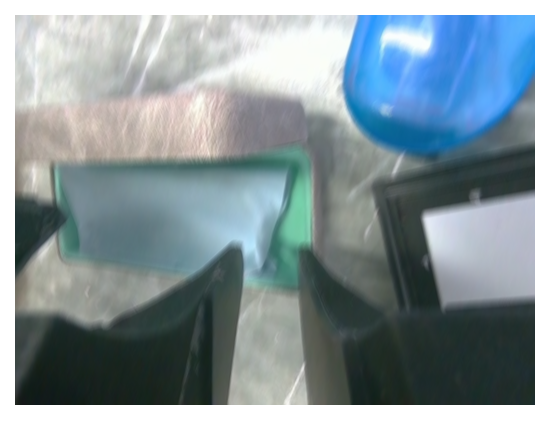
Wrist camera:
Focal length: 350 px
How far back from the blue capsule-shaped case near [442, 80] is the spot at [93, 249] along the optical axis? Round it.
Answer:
approximately 10 centimeters
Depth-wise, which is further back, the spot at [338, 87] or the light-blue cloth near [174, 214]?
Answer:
the light-blue cloth near [174, 214]
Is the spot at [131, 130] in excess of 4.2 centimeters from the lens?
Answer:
yes
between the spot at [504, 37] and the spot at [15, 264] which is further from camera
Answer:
the spot at [15, 264]
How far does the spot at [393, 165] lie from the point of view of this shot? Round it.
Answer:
approximately 15 centimeters
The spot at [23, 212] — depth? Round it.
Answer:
approximately 17 centimeters
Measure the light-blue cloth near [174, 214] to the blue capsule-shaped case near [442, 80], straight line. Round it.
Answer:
approximately 13 centimeters
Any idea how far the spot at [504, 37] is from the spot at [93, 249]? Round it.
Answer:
approximately 21 centimeters
